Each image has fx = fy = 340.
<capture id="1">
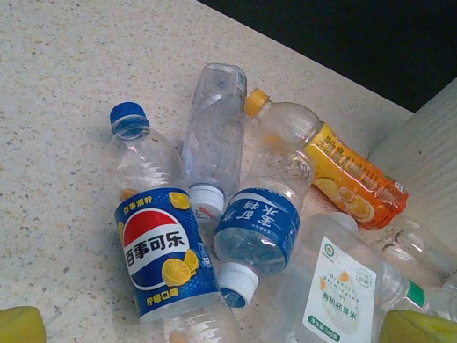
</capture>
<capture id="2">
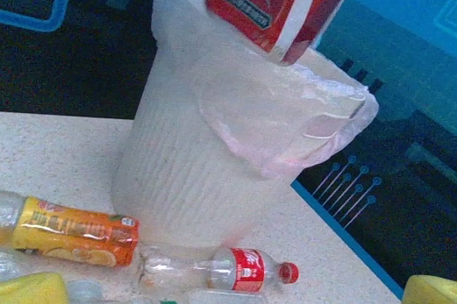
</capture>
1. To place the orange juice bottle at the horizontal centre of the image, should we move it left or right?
right
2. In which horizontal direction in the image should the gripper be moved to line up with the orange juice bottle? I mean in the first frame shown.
right
